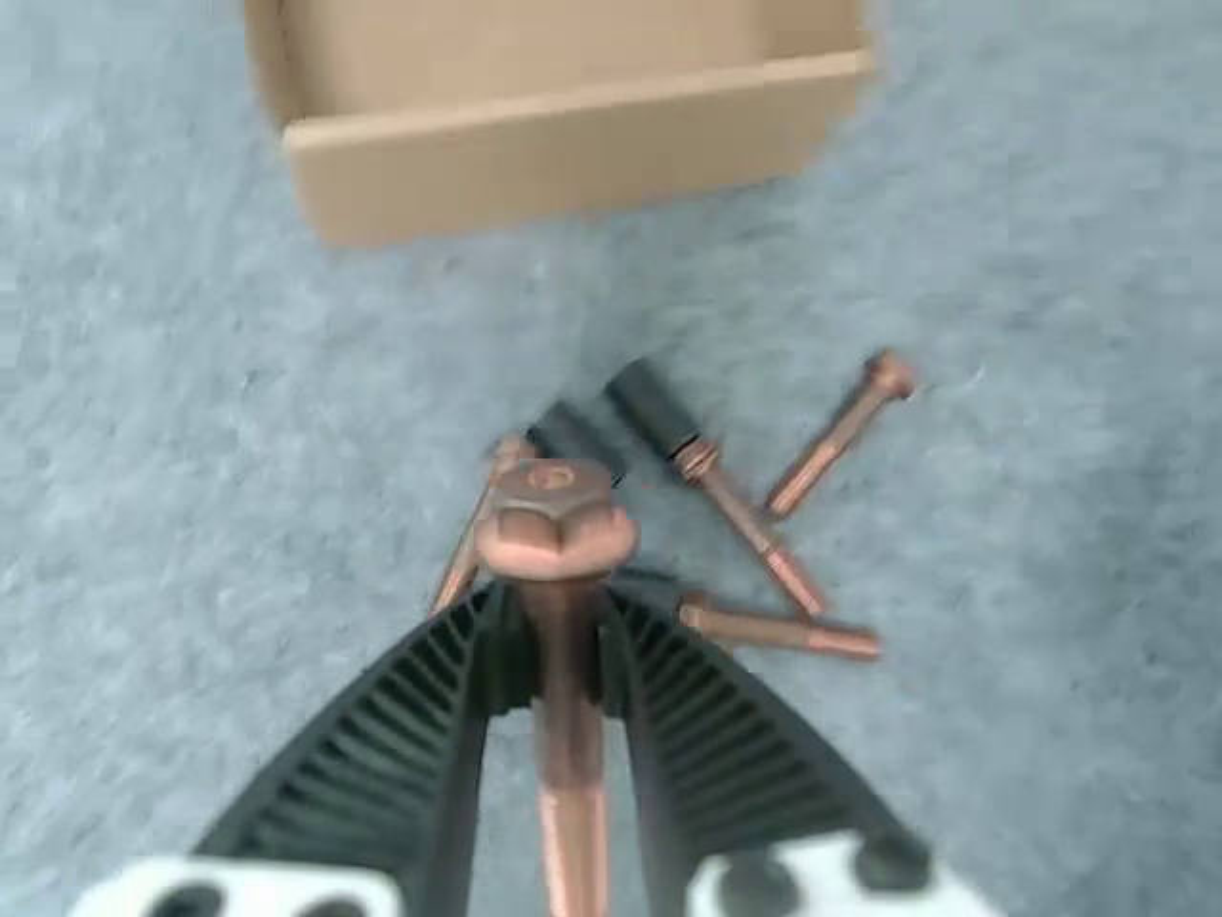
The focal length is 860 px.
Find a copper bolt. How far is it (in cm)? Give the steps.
Position in the image: (888, 381)
Endpoints: (768, 497), (905, 361)
Size in the image = sqrt((905 - 768)**2 + (497 - 361)**2) = 193 px
Actual size ~ 7.2 cm
Depth = focal length * actual size / size in the image = 860 * 7.2 / 193 = 32.1 cm
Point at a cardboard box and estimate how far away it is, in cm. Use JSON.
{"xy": [430, 115], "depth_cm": 25.7}
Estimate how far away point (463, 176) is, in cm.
28.5
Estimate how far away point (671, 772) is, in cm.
9.2
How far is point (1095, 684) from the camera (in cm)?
31.5
